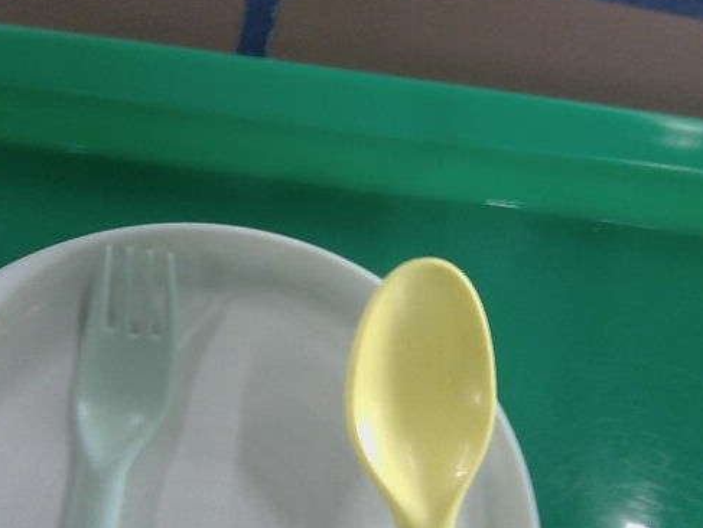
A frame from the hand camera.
Q: Could you estimate how far the point at (507, 351) is from the camera?
A: Approximately 190 millimetres.
Q: What's the camera depth reading for the point at (133, 374)?
A: Approximately 177 millimetres.
Q: Camera-to-point at (38, 231) range?
A: Approximately 188 millimetres.
Q: Depth of the point at (316, 325) from the viewer?
A: Approximately 181 millimetres.
Q: I want to know how far the point at (315, 310) is from the camera.
A: Approximately 180 millimetres.
Q: please estimate depth for the point at (543, 375)
A: Approximately 190 millimetres.
Q: Let me know the depth of the point at (628, 71).
A: Approximately 192 millimetres.
